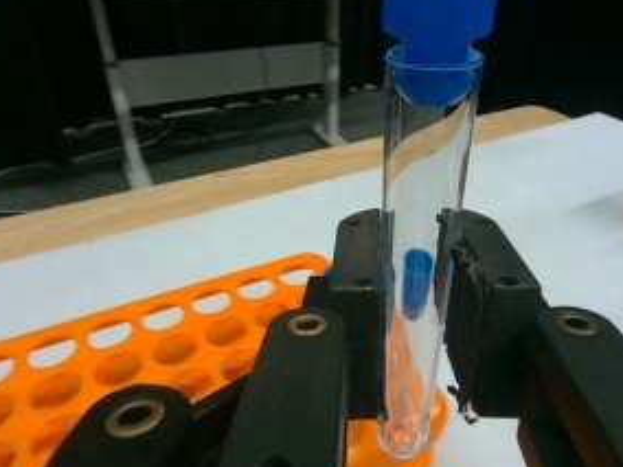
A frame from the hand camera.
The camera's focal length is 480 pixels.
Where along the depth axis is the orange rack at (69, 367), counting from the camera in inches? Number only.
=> 8.1
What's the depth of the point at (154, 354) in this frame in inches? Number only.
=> 8.3
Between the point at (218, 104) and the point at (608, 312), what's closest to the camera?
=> point at (608, 312)
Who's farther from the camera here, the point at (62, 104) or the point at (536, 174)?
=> point at (62, 104)
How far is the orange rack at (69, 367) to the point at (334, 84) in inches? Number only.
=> 67.7
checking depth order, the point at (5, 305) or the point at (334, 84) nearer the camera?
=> point at (5, 305)
